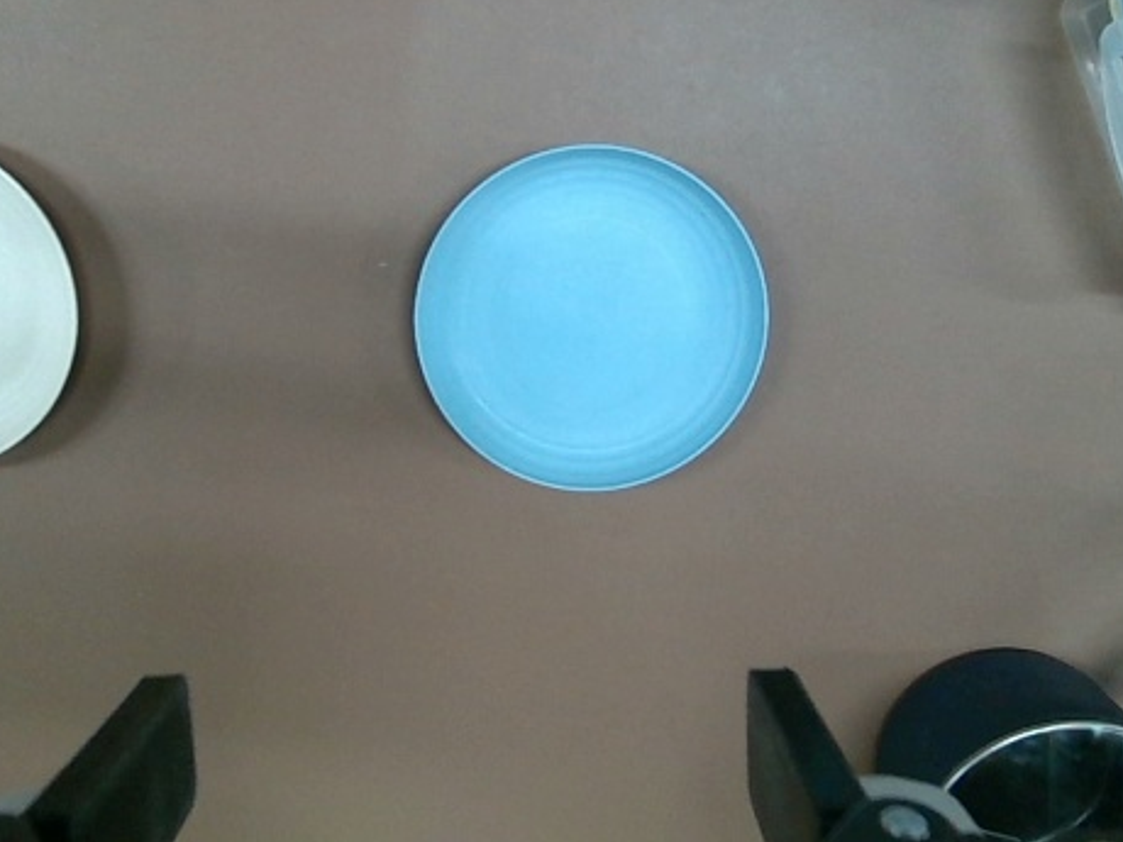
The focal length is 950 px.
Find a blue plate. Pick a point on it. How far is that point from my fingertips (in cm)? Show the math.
Where the fingertips would meet: at (473, 684), depth ≈ 16.4 cm
Blue plate: at (592, 298), depth ≈ 55.2 cm
Ahead = object depth − fingertip depth = 55.2 − 16.4 = 38.8 cm
Right of the fingertips ≈ 4.3 cm
Down from the fingertips ≈ -8.4 cm
Distance = √(ahead² + right² + down²) = √(38.8² + 4.3² + (-8.4)²) = 39.9 cm
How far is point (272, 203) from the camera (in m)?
0.55
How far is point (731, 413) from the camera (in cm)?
55.7
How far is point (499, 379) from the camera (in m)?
0.56
